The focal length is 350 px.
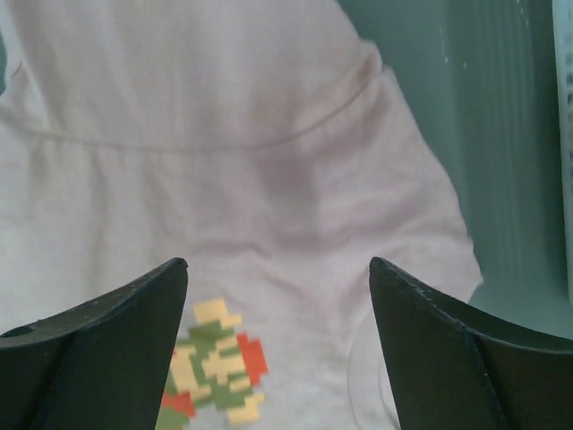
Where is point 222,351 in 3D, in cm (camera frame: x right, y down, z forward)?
(-4.4, 9.1, 23.8)

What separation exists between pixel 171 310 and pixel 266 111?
131 millimetres

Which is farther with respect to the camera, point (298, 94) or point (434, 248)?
point (434, 248)

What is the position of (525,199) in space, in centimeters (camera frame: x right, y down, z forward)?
(15.7, -1.2, 22.8)

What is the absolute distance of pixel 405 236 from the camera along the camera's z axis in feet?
0.750

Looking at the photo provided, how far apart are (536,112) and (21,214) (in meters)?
0.327

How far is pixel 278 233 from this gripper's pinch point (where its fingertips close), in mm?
76

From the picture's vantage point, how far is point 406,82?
211mm

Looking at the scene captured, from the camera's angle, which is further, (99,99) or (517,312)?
(517,312)

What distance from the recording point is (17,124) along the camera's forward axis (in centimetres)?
20.4

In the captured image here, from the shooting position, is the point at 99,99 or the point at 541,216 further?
the point at 541,216

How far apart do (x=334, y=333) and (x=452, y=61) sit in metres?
0.189

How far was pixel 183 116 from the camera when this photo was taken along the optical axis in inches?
8.20

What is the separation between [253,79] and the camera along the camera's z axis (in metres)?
0.206

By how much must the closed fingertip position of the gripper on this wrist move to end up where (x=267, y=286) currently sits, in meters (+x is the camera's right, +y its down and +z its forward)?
(-0.009, 0.025, 0.082)

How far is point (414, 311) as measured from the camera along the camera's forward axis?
0.330 feet

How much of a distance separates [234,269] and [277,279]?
2.9cm

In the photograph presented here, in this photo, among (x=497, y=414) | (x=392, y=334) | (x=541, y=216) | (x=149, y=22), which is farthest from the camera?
(x=541, y=216)

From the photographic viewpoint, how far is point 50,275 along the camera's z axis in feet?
0.730

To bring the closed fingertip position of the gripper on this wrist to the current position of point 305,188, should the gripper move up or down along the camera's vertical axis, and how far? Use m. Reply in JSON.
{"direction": "up", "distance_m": 0.039}

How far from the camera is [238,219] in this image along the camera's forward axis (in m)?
0.221

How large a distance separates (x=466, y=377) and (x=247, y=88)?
0.184 meters

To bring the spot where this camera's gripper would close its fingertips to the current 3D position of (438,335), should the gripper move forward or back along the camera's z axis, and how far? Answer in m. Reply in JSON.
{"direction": "back", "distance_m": 0.064}

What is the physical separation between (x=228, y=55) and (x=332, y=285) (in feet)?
0.513

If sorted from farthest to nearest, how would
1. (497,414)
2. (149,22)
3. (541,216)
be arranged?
(541,216)
(149,22)
(497,414)

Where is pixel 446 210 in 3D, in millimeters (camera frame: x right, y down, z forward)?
(104, -5, 227)

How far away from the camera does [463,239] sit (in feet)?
0.759
